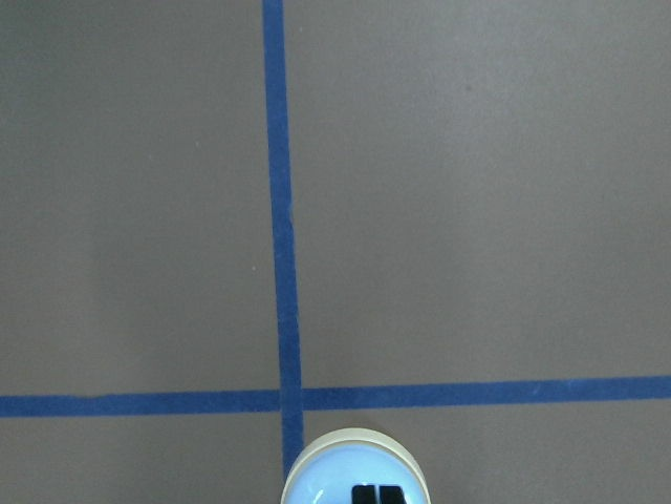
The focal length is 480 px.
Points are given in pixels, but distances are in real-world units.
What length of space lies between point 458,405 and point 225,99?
0.583 feet

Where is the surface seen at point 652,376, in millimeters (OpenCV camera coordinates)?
(139, 55, 211)

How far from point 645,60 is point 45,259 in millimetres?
295

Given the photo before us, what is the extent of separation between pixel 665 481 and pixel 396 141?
190mm

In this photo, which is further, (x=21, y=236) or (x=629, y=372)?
(x=21, y=236)

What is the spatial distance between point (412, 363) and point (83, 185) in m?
0.177

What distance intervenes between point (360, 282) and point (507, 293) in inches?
2.61

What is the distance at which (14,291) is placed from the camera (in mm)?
231

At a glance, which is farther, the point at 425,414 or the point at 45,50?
the point at 45,50

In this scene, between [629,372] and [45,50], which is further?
[45,50]

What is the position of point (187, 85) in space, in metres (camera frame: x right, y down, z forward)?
(-0.071, -0.079, 0.232)

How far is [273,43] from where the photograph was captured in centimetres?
23.1

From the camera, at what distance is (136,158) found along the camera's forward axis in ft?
0.760

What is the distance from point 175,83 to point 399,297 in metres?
0.148

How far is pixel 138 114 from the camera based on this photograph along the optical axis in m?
0.233

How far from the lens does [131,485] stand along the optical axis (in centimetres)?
22.2

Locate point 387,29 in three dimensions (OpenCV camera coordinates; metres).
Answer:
(0.024, -0.104, 0.228)

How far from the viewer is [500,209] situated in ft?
0.721

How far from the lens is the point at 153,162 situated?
23.1 centimetres

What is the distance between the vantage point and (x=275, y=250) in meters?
0.225

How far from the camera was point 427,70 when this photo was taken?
0.225 metres
